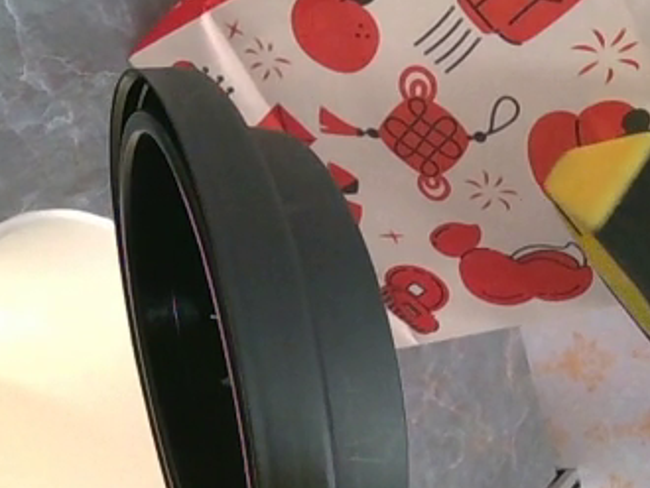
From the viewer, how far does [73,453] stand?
0.22 m

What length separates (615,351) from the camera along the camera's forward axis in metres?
0.75

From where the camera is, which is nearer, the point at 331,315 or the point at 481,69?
the point at 331,315

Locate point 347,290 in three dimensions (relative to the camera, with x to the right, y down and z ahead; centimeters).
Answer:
(0.3, 0.6, 9.1)

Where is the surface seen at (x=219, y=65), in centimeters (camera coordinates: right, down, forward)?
(-4.8, -8.0, 35.6)

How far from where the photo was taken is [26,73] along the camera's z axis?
0.32 m

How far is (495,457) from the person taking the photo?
0.62 m

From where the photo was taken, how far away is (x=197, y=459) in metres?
0.16

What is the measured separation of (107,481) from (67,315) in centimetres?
4.7

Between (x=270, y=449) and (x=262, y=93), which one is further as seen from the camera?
(x=262, y=93)

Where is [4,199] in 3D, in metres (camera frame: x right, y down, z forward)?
(-0.124, -0.017, 0.296)

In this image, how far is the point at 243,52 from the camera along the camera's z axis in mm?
347

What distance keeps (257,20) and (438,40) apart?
79 millimetres

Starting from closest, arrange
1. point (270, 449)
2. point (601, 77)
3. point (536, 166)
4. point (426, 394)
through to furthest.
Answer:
point (270, 449)
point (601, 77)
point (536, 166)
point (426, 394)

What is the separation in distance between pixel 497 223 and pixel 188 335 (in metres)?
0.23

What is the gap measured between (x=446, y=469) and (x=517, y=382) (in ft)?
0.58

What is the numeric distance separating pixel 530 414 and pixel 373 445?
657 mm

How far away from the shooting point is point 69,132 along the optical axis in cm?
33.1

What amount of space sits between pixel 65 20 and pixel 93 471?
218mm

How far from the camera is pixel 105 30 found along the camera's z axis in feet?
1.20

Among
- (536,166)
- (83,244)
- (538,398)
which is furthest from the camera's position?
(538,398)

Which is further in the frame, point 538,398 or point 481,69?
point 538,398

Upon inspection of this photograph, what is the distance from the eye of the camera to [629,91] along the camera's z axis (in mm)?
293
